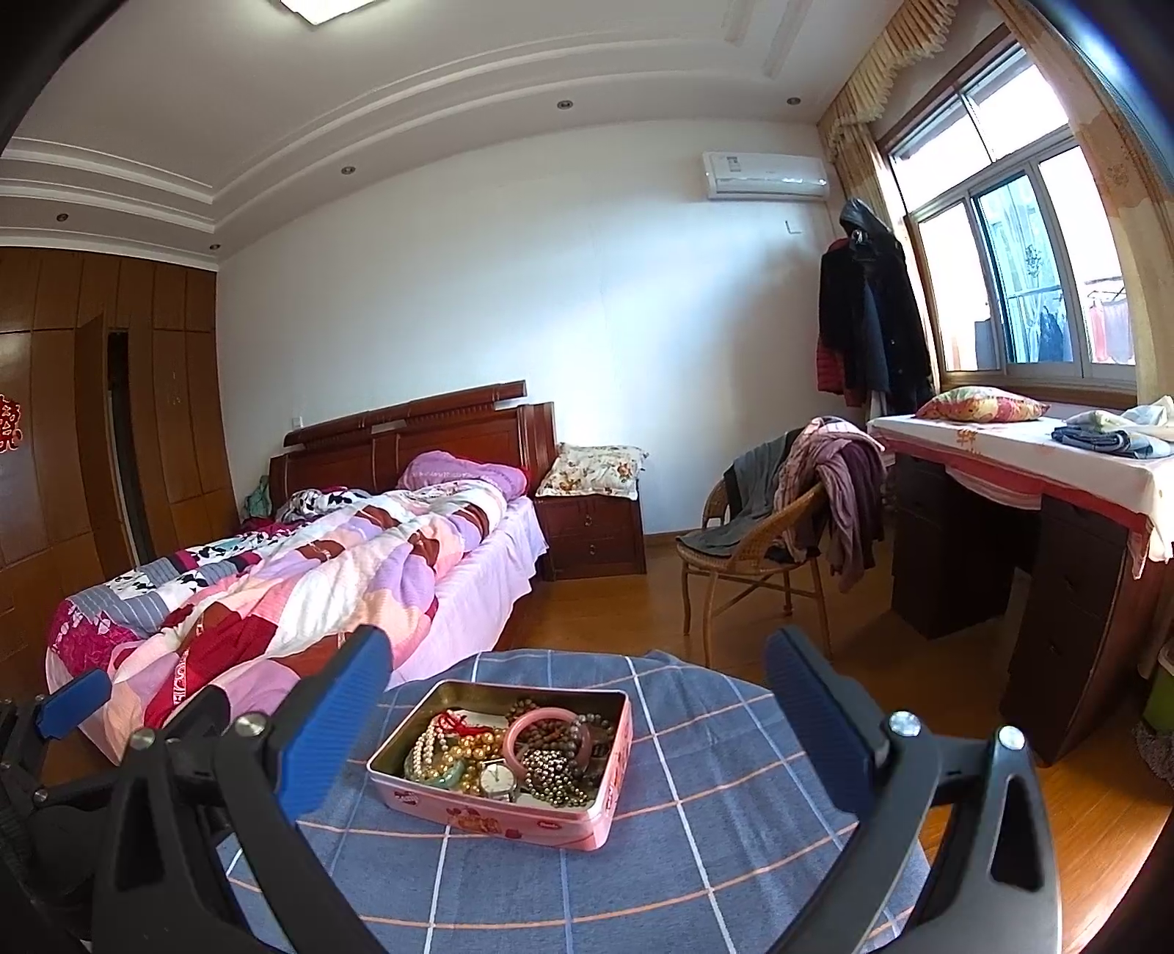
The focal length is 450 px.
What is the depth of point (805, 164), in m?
1.96
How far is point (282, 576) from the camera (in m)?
1.00
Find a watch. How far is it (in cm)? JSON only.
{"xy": [499, 783], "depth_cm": 32.4}
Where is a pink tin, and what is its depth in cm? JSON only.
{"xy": [580, 829], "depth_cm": 25.3}
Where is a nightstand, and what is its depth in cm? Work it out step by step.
Position in the image: (593, 534)
Opposite edges: (546, 538), (642, 531)
Span in pixels = √((642 − 546)² + (538 − 531)²) = 96 px
Physical span ≈ 50.0 cm
Distance from the camera = focal length × physical span / span in pixels = 450 × 50.0 / 96 = 234.4 cm
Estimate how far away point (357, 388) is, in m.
2.72
